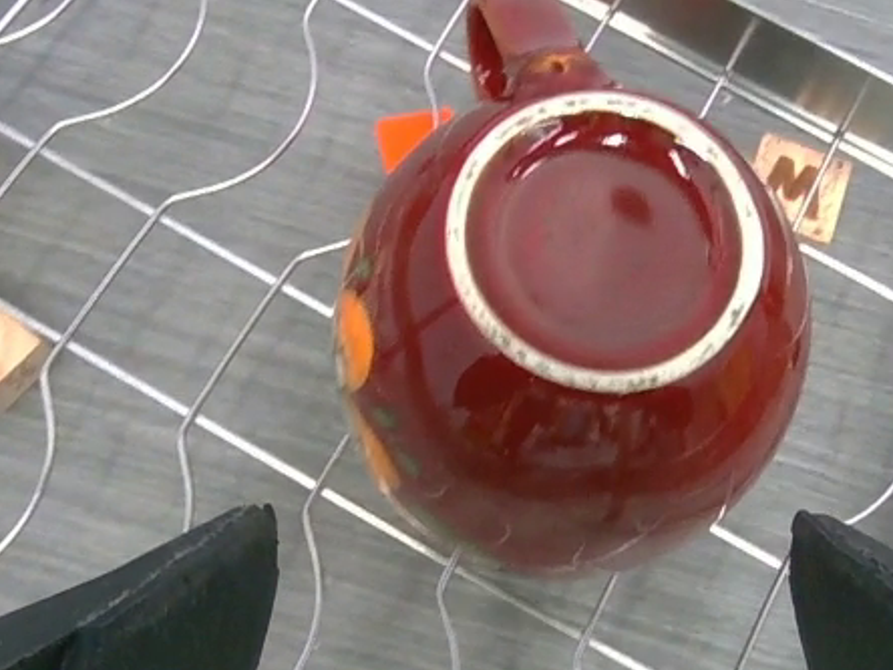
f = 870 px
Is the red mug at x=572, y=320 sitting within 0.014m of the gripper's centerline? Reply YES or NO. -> NO
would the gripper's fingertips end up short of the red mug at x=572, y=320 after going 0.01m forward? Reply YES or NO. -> YES
